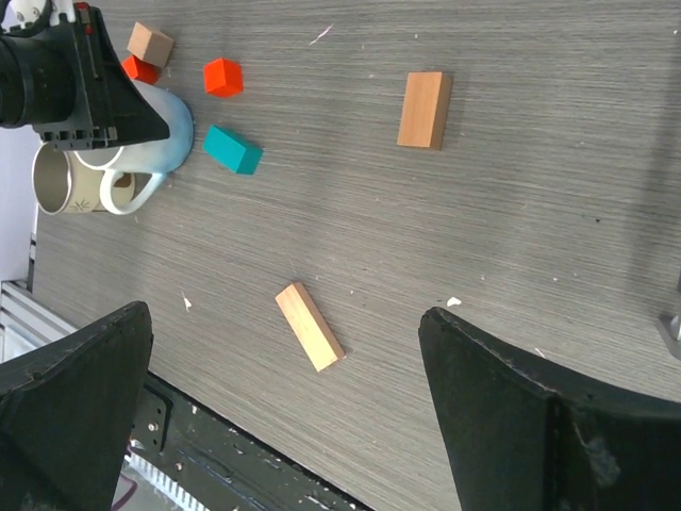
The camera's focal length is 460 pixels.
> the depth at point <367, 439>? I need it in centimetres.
38.4
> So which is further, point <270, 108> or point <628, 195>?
point <270, 108>
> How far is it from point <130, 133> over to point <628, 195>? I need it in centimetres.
35.4
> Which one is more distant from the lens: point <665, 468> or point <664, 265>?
point <664, 265>
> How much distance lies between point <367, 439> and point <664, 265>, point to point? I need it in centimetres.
24.2
